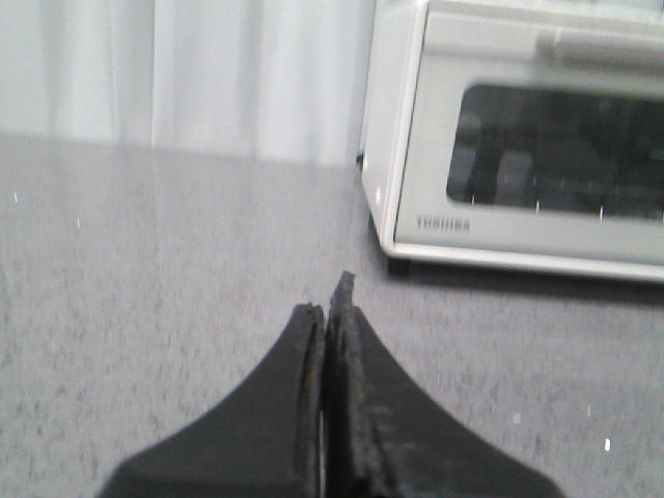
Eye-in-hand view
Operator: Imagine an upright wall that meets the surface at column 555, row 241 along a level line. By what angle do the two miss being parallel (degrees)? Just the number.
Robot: 4
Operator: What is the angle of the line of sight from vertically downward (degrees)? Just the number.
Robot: 68
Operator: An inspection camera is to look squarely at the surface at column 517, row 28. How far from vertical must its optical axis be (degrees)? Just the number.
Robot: 72
